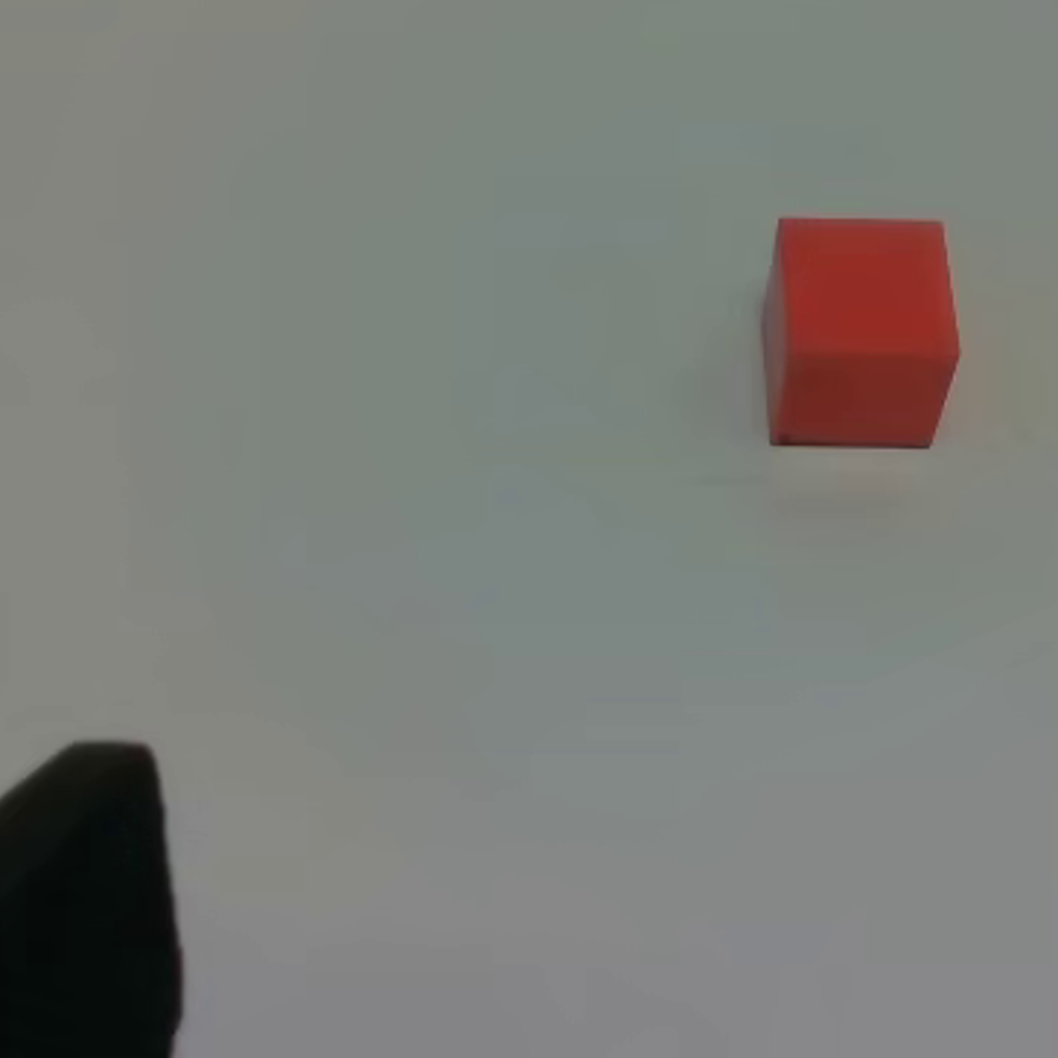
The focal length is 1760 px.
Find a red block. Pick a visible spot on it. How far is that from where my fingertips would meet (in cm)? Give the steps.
Where the fingertips would meet: at (743, 800), depth ≈ 12.4 cm
Red block: at (858, 307), depth ≈ 37.7 cm
Ahead = object depth − fingertip depth = 37.7 − 12.4 = 25.3 cm
Right of the fingertips ≈ 3.1 cm
Down from the fingertips ≈ -4.3 cm
Total distance = √(ahead² + right² + down²) = √(25.3² + 3.1² + (-4.3)²) = 25.8 cm
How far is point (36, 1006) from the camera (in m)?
0.105
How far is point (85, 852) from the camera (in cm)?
11.0
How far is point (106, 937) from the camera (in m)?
0.113
